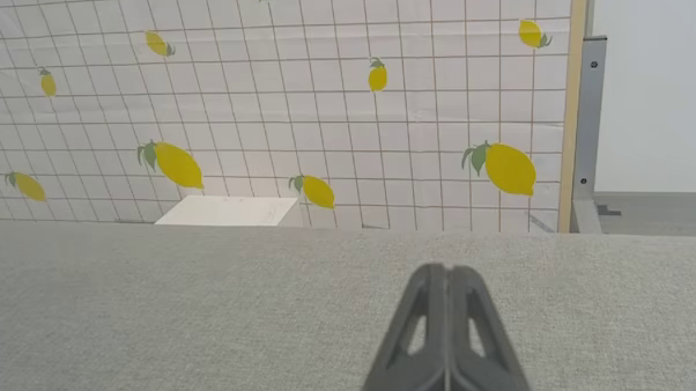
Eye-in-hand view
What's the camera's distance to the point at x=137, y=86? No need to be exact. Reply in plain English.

The depth is 105 centimeters.

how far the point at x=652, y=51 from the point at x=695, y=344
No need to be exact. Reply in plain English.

They're about 77 centimeters apart.

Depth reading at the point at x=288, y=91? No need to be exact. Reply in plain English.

Around 97 centimeters.

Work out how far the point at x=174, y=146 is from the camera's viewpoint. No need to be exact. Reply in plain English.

108 centimeters from the camera.

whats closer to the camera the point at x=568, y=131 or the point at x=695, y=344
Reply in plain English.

Closer: the point at x=695, y=344

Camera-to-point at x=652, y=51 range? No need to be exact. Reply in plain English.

Roughly 91 centimeters from the viewpoint.

